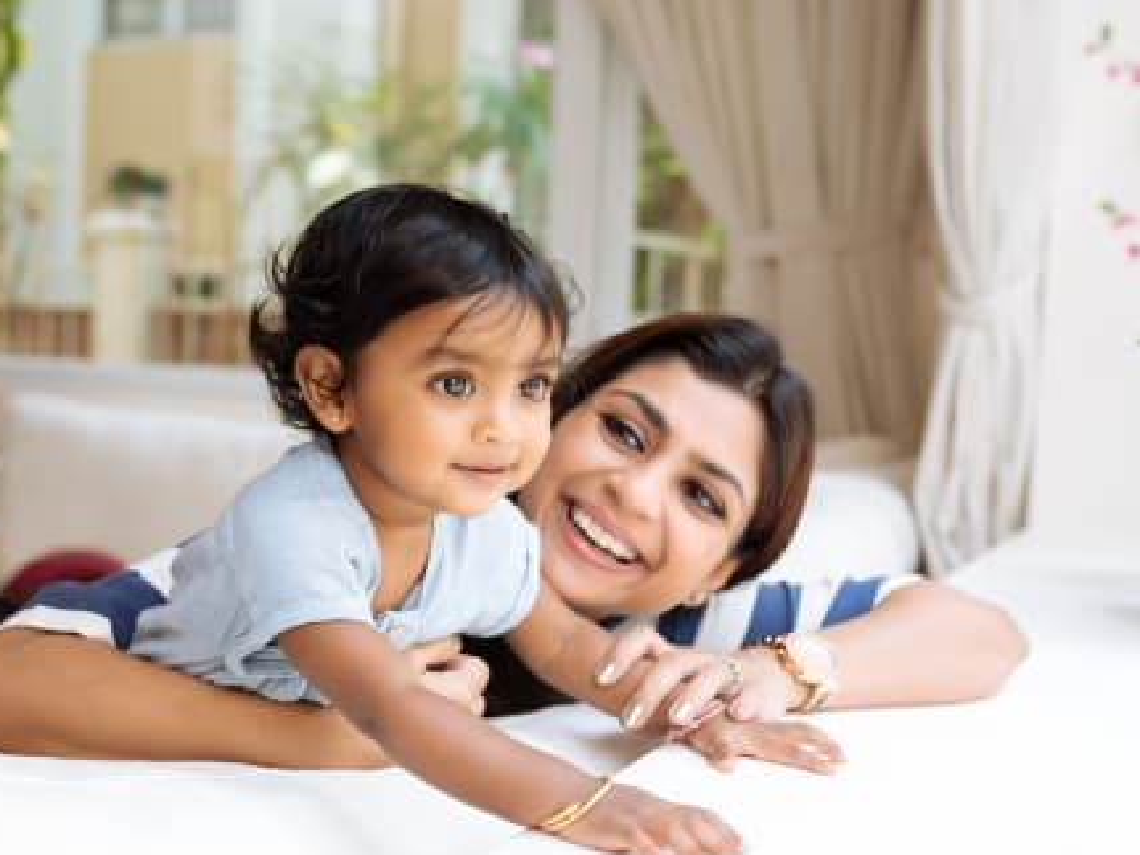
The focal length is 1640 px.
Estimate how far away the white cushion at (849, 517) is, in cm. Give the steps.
Endpoints: (766, 573), (914, 573)
Real size ≈ 20.4 cm
Size in the image = 914 - 766 = 148 px
Distance from the camera = focal length · real size / size in the image = 1640 · 20.4 / 148 = 226.1 cm
